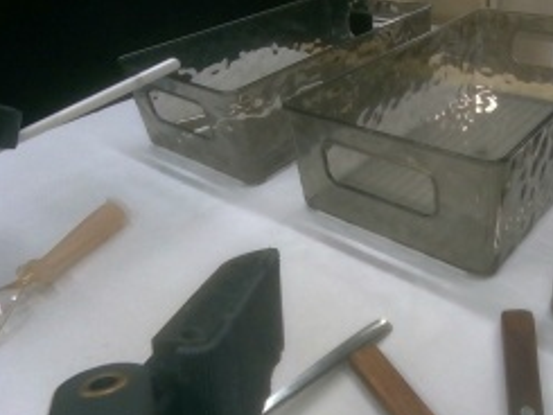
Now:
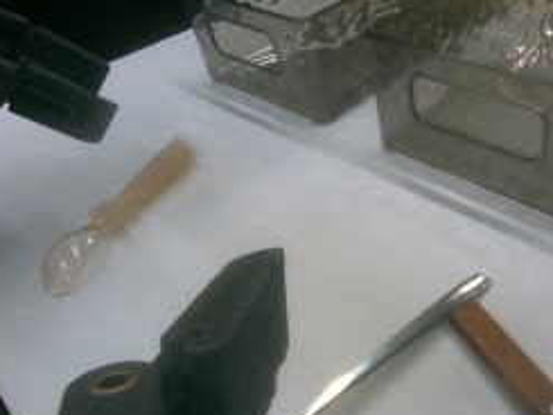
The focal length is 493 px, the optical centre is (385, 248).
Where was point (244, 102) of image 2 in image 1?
[181, 165]
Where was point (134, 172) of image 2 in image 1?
[67, 232]
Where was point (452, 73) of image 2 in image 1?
[359, 141]
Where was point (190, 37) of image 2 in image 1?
[132, 105]
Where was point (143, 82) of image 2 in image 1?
[85, 146]
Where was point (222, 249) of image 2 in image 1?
[145, 303]
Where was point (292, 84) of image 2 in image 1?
[224, 149]
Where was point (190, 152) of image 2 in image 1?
[123, 212]
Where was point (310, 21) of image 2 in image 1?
[236, 94]
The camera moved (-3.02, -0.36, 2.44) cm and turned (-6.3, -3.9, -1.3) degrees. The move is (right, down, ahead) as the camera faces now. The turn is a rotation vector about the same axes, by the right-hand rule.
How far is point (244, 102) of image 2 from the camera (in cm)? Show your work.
Same point in image 1: (181, 165)
Lens distortion: small
Without the rotation = (181, 165) rotated by (6.3, 3.9, 1.3) degrees = (217, 107)
Parallax in x = 217 - 244 = -27 px
Pixels from centre = 217 - 385 = -168 px
Depth = (focal length × move right - pixels from centre × move ahead) / parallax = (493 × (-3.02) - (-168) × 2.44) / (-27) = (-1488.86 - (-409.92)) / (-27) = -1078.94 / (-27) = 40.0 cm
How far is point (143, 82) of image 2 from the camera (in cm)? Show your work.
Same point in image 1: (85, 146)
Lens distortion: small
Without the rotation = (85, 146) rotated by (6.3, 3.9, 1.3) degrees = (124, 87)
Parallax in x = 124 - 143 = -19 px
Pixels from centre = 124 - 385 = -261 px
Depth = (focal length × move right - pixels from centre × move ahead) / parallax = (493 × (-3.02) - (-261) × 2.44) / (-19) = (-1488.86 - (-636.84)) / (-19) = -852.02 / (-19) = 44.8 cm
